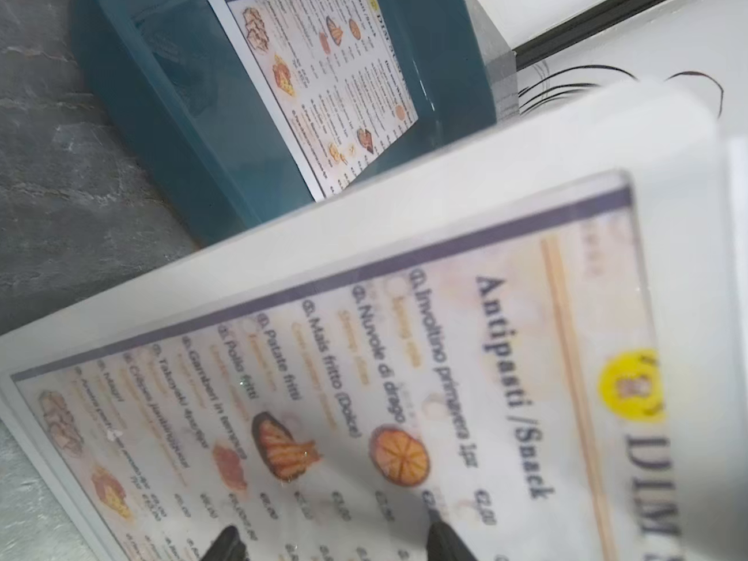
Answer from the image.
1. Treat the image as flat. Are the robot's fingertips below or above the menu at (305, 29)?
below
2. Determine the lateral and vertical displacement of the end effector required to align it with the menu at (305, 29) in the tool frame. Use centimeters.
2.2 left / 13.4 up
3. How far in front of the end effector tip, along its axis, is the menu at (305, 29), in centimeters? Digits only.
29.3
